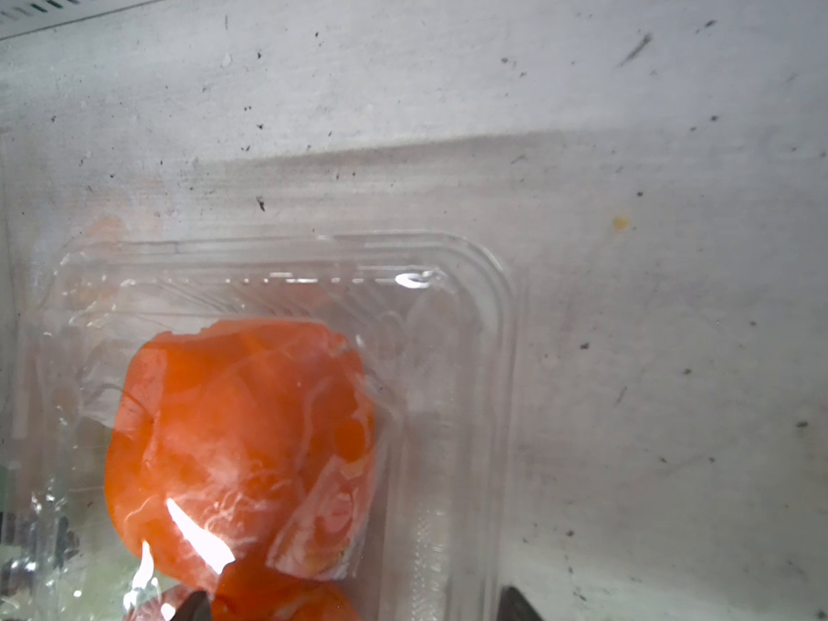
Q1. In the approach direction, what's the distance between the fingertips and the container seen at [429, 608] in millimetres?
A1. roughly 35 mm

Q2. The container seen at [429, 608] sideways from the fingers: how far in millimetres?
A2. 26 mm right

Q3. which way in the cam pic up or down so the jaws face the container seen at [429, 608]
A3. down

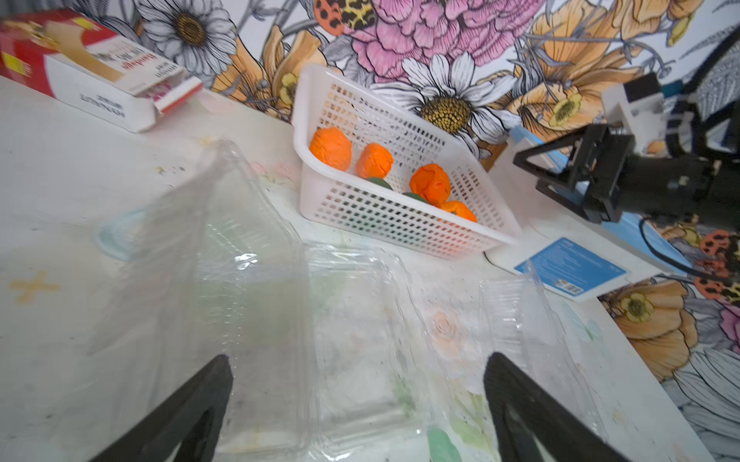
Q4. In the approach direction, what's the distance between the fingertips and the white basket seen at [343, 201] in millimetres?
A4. roughly 215 mm

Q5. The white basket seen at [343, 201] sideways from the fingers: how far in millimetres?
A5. 22 mm left

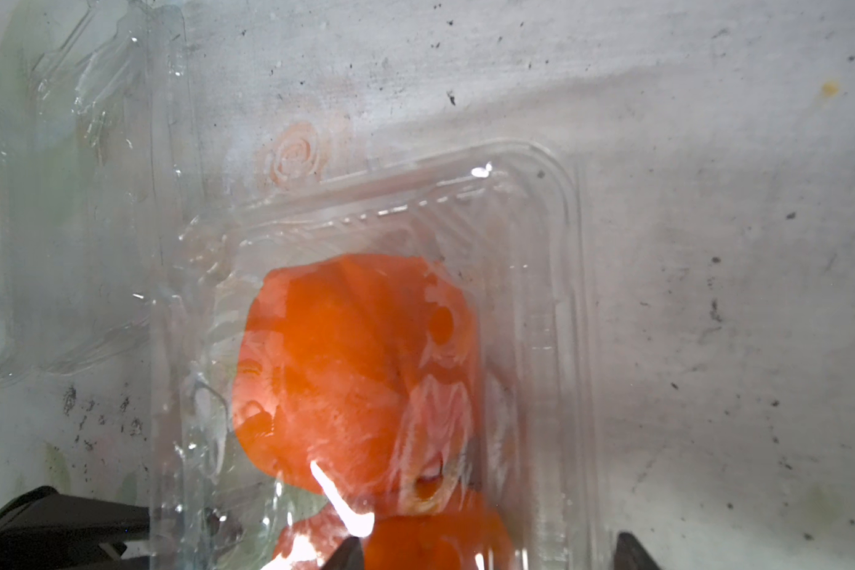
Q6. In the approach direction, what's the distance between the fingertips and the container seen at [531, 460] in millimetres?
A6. roughly 52 mm

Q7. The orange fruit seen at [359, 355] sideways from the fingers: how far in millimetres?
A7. 36 mm left

